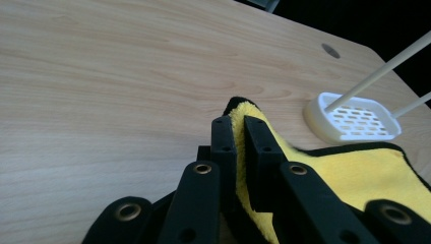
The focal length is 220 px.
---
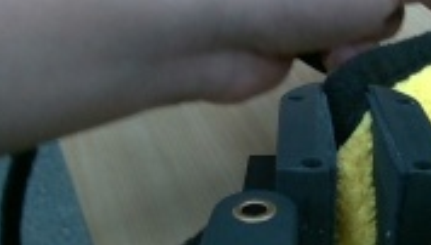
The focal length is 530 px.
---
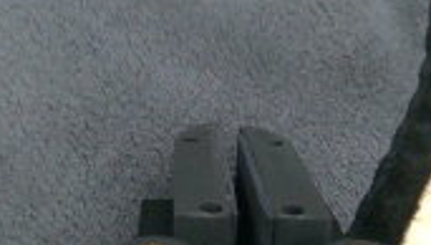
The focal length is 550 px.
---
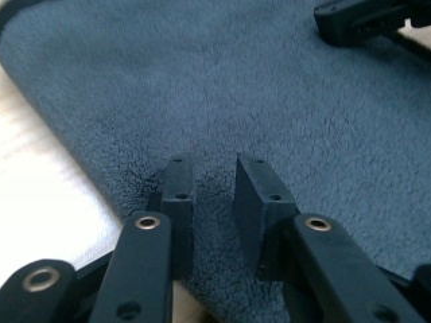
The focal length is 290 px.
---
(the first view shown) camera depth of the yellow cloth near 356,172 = 25.5 centimeters.
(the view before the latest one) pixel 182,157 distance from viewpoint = 8.8 centimeters.
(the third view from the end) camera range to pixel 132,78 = 16.5 centimeters.
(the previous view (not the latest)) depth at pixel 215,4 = 12.0 centimeters.
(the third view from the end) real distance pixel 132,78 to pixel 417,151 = 10.5 centimeters.
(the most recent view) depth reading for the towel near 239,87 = 13.7 centimeters.
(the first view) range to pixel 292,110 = 28.5 centimeters.
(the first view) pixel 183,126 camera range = 20.1 centimeters.
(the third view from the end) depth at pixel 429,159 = 7.5 centimeters.
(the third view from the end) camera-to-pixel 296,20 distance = 16.5 centimeters.
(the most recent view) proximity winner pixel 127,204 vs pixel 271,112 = Pixel 127,204.
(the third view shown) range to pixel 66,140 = 9.6 centimeters.
